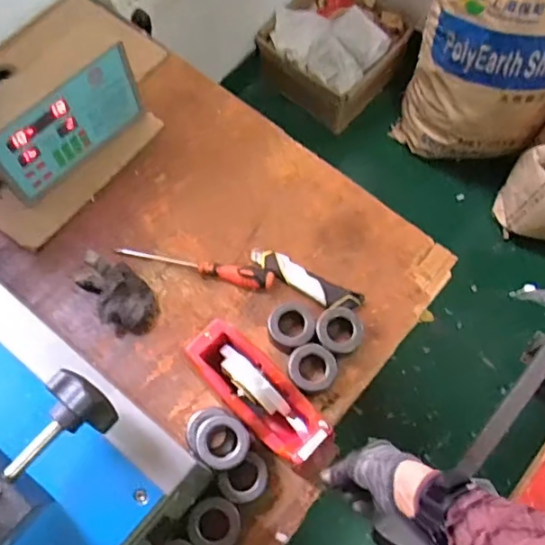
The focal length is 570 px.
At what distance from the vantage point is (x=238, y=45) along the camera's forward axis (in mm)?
1518

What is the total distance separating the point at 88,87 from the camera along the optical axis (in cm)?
75.2

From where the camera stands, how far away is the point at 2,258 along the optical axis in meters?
0.789

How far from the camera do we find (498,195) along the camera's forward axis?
1.489 meters

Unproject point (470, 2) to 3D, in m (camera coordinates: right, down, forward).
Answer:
(0.408, -0.555, 1.185)

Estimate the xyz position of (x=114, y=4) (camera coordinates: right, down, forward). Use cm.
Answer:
(-28.1, -47.8, 103.8)

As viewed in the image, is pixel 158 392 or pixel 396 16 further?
pixel 396 16

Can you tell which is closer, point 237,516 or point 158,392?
point 237,516

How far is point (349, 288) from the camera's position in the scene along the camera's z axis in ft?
2.572

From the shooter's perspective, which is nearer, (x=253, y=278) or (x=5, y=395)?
(x=5, y=395)

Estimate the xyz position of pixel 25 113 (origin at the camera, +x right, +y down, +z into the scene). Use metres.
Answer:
(-0.306, -0.196, 0.718)

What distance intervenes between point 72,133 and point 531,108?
3.412 ft

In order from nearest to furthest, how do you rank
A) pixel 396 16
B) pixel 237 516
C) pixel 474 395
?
pixel 237 516 → pixel 474 395 → pixel 396 16

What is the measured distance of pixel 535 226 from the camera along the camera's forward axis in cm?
141.0

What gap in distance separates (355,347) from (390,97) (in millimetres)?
1028

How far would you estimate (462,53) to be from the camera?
1274mm

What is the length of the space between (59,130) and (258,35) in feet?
3.017

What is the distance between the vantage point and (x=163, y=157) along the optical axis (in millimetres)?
853

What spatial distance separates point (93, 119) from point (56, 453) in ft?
1.550

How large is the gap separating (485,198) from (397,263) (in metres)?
0.841

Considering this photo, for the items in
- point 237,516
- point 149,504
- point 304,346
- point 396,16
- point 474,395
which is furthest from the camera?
point 396,16

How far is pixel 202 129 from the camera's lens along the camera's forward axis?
2.869 ft

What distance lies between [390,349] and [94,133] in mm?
512
